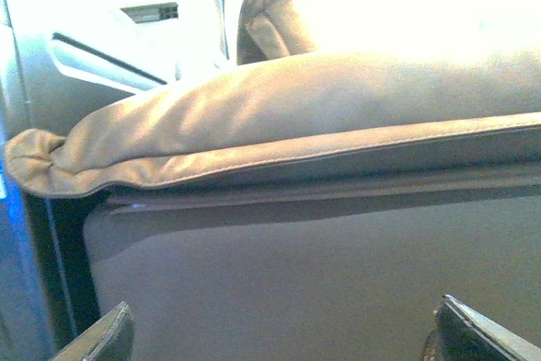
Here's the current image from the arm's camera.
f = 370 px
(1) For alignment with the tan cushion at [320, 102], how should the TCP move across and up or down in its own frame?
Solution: 0.044 metres to the right / 0.015 metres up.
